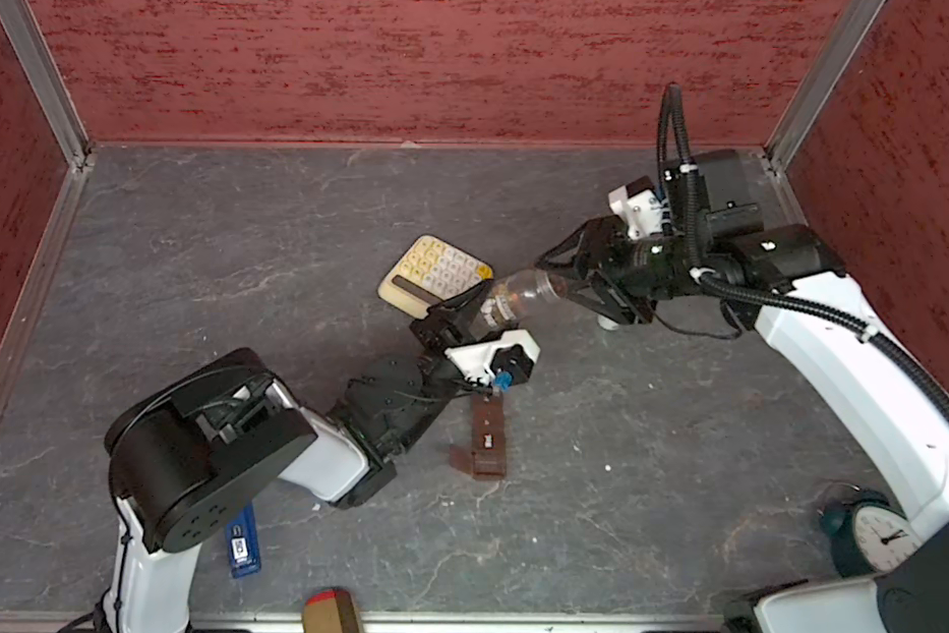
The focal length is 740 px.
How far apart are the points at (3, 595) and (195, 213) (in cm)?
55.8
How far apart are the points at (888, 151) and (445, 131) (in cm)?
64.2
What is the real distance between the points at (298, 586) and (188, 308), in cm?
40.7
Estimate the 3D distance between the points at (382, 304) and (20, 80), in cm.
64.4
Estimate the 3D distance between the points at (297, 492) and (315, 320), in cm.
24.0
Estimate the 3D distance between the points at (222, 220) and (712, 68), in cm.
79.8
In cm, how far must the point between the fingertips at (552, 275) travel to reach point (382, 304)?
31.4
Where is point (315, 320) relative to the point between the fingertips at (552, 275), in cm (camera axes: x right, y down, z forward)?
-28.3, 8.1, 23.5
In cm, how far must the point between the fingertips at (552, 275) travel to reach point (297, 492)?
40.0
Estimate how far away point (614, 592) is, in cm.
81.2
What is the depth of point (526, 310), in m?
0.798
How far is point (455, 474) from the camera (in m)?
0.886
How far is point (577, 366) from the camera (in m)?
0.984
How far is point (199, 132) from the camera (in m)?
1.258
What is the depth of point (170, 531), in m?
0.485
